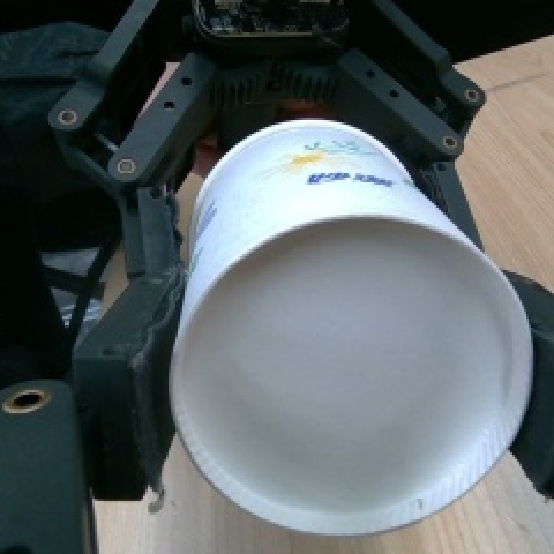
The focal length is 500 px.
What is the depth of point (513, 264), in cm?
29.1
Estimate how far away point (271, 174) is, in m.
0.089
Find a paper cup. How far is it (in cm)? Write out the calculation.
Position in the image: (352, 375)
Endpoints: (195, 461), (454, 224)
Size in the image = sqrt((454 - 195)^2 + (461 - 224)^2) = 351 px
Physical size ≈ 5.2 cm
Distance from the camera = focal length * physical size / size in the image = 500 * 5.2 / 351 = 7.4 cm
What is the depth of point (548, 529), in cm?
18.9
